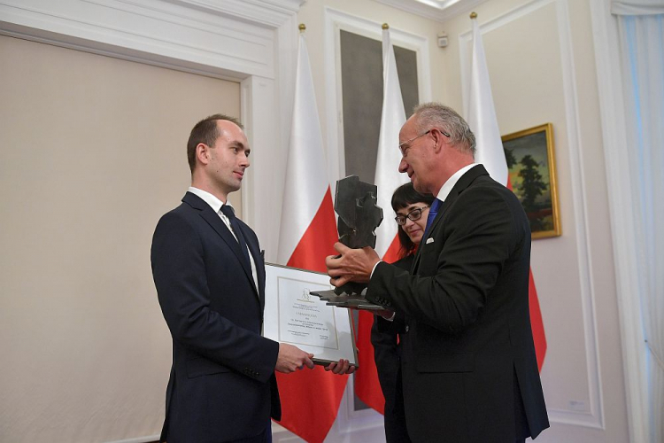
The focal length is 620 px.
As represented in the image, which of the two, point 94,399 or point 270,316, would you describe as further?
point 94,399

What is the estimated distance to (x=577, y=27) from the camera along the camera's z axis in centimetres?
445

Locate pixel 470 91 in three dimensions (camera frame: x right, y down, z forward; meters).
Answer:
(1.02, -0.96, 4.55)

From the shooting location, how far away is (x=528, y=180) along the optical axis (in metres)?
4.68

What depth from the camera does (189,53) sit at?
13.0 feet

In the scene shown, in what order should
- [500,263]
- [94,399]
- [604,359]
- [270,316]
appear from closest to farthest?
[500,263], [270,316], [94,399], [604,359]

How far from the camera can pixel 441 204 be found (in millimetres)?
2135

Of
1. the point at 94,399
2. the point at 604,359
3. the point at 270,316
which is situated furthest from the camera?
the point at 604,359

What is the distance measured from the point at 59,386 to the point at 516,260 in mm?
2623

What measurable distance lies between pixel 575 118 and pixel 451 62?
1359mm

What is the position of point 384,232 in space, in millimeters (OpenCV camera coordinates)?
(351, 74, 4105)

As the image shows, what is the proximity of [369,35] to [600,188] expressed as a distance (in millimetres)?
2107

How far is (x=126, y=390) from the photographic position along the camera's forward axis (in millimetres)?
3568

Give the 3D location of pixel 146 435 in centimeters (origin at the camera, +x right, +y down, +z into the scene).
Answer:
(-108, 125, 360)

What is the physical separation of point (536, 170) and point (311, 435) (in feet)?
8.39

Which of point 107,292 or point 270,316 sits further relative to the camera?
point 107,292

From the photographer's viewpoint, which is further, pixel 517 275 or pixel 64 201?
pixel 64 201

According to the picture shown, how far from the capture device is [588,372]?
4215 millimetres

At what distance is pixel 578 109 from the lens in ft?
14.4

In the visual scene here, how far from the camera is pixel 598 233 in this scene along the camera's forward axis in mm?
4223

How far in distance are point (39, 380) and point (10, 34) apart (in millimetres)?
1920

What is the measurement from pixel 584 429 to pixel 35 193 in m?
3.79

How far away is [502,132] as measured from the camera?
4930 mm
